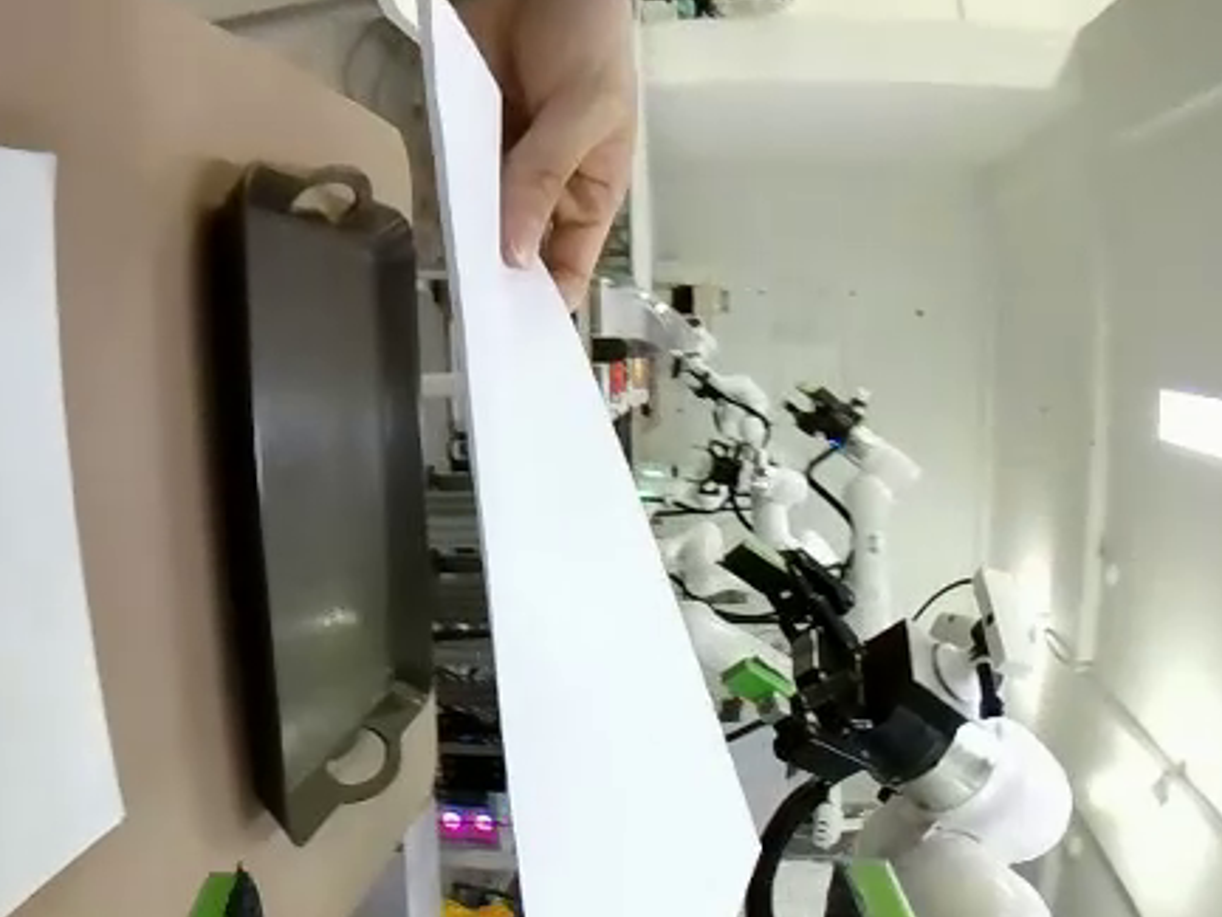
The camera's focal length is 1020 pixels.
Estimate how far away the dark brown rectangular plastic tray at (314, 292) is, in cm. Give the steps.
True size ≈ 40.3 cm
Edges: (304, 179), (333, 808)
Size in the image = √((333 − 304)² + (808 − 179)²) = 630 px
Depth = focal length × true size ÷ size in the image = 1020 × 40.3 ÷ 630 = 65.2 cm
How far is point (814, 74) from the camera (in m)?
3.916
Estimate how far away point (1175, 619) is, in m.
2.833
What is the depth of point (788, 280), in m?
4.731
